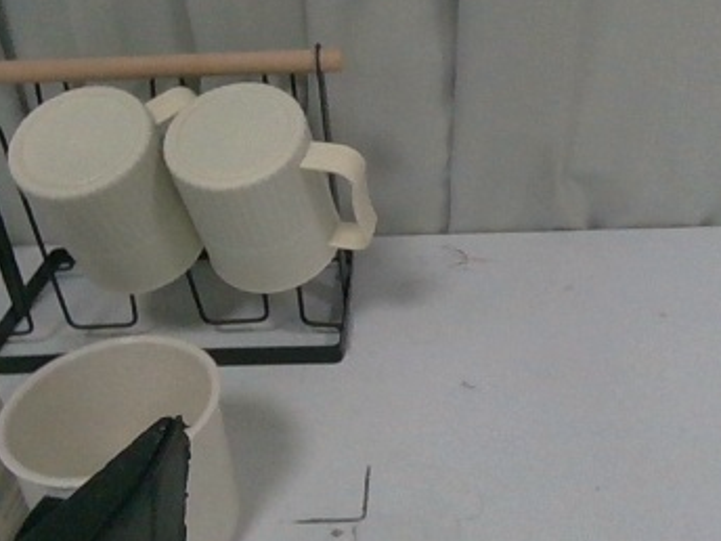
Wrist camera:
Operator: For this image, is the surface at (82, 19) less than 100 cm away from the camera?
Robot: yes
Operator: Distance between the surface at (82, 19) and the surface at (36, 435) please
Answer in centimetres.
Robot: about 27.0 cm
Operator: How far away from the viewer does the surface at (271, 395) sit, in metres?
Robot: about 0.504 m
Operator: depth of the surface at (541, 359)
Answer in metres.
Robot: about 0.516 m
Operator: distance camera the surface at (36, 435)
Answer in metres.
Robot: about 0.385 m
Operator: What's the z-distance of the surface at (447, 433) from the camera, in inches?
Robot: about 18.3 in
